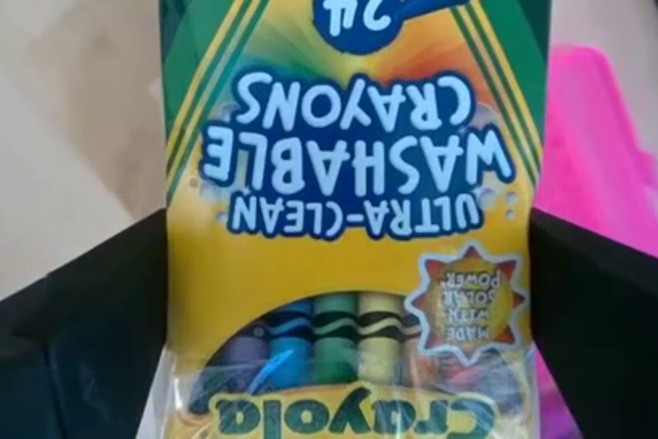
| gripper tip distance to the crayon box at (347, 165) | 0.027 metres |
